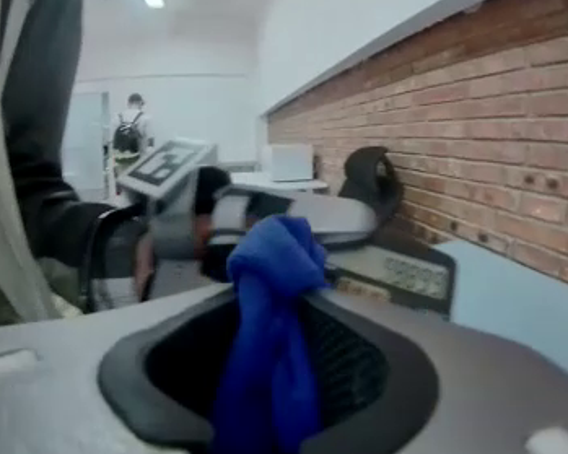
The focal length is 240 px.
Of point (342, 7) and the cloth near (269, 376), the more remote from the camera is point (342, 7).
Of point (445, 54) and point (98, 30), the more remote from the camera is point (98, 30).
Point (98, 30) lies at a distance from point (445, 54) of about 4.18 meters.
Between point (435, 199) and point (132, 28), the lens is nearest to point (435, 199).
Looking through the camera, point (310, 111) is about 1.79 meters away.
